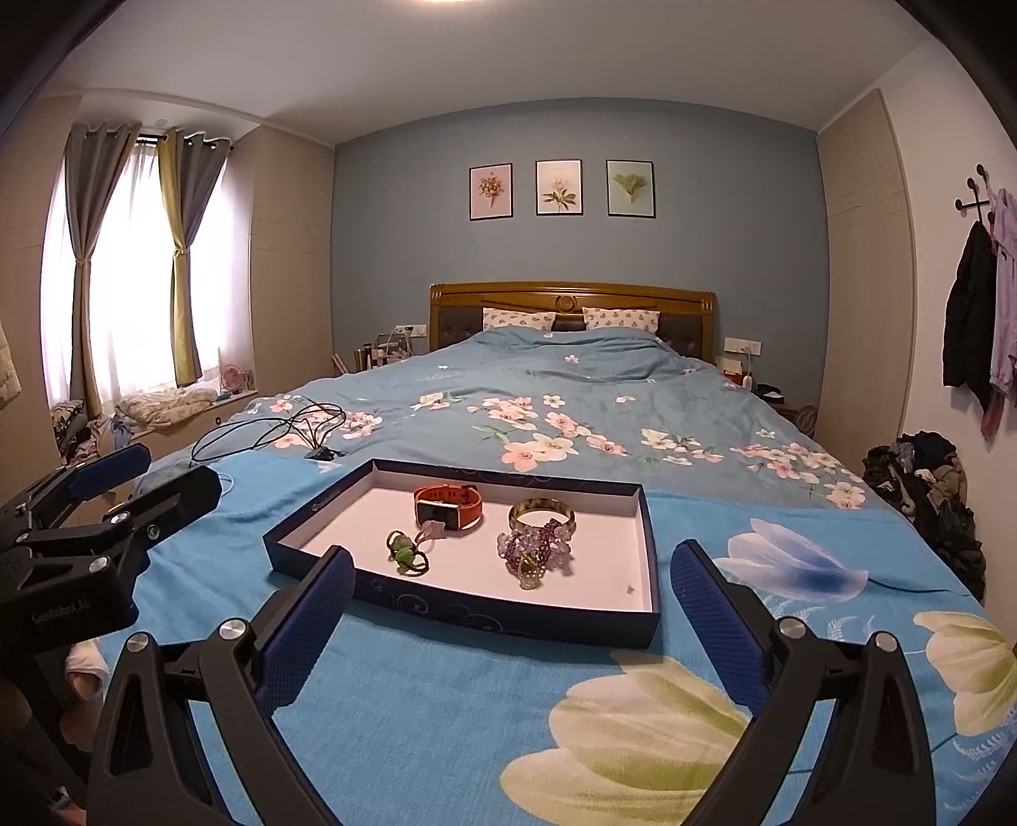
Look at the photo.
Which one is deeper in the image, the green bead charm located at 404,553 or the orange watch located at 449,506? The orange watch
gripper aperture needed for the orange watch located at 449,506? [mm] 63 millimeters
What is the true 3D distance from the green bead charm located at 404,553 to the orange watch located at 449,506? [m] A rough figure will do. 0.06 meters
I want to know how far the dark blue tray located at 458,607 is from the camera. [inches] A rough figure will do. 9 inches
